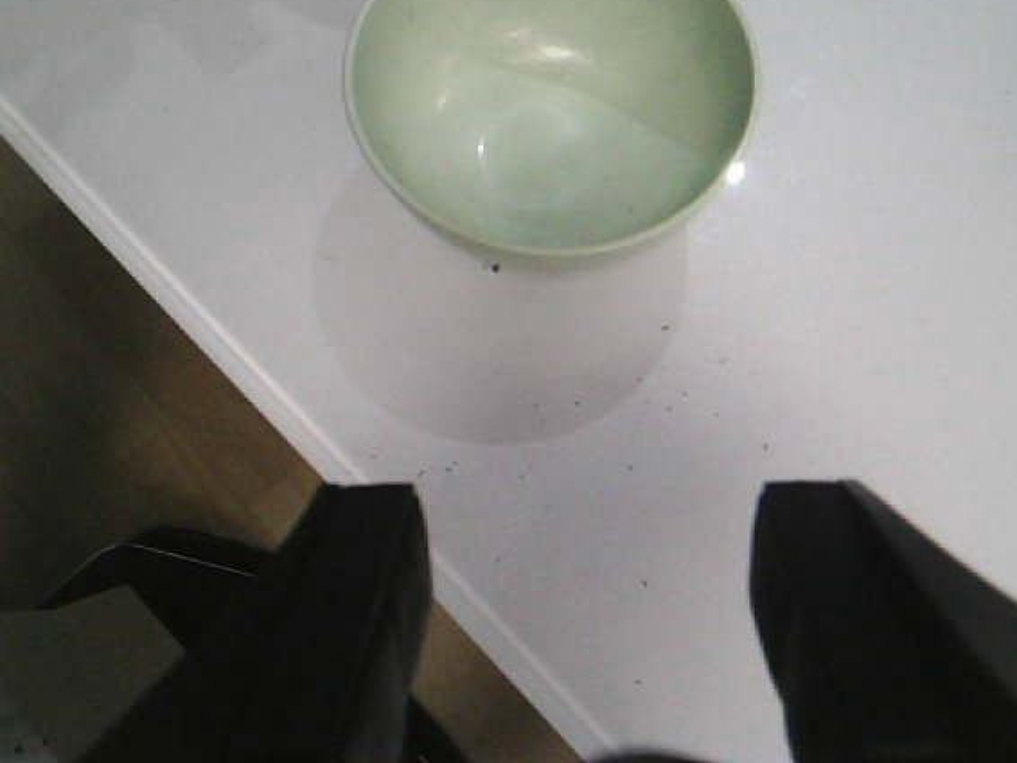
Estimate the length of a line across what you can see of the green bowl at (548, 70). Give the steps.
Physical size ≈ 12.8 cm
Edges: (345, 82), (753, 82)
Size in pixels = 753 − 345 = 408 px
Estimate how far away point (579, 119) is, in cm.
33.3
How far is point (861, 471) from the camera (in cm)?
30.4
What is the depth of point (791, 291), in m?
0.327
